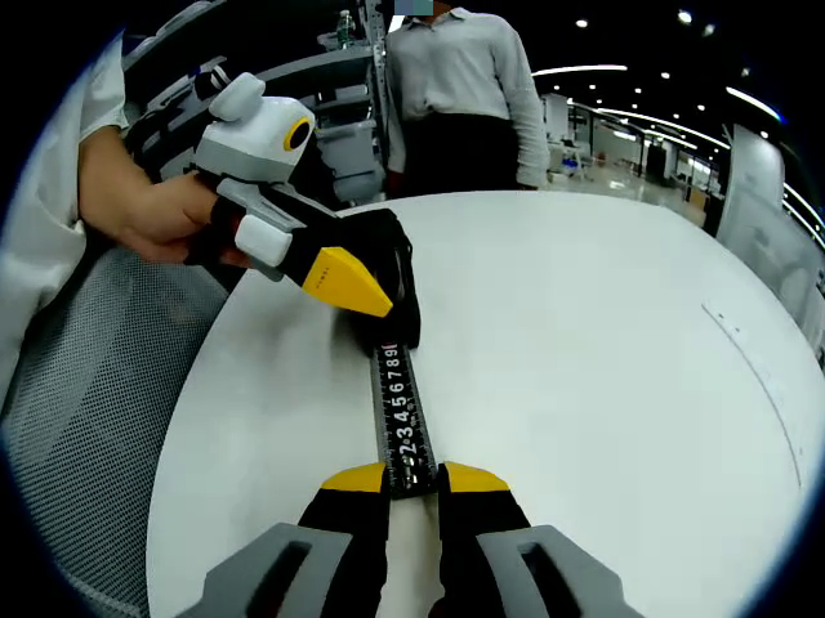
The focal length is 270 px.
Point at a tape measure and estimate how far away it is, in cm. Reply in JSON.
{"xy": [405, 449], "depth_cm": 11.7}
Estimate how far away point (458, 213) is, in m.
0.439
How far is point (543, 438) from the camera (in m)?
0.133
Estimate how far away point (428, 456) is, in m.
0.115
